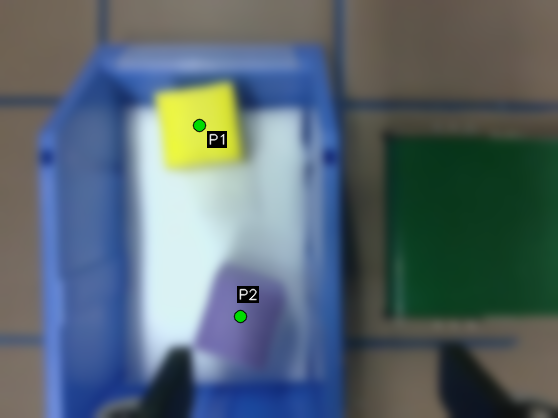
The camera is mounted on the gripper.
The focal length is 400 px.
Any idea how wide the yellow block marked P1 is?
I'd estimate 63 mm.

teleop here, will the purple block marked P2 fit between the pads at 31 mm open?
no

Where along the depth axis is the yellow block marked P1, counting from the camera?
It's roughly 319 mm from the lens.

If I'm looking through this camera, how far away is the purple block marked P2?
About 328 mm from the camera.

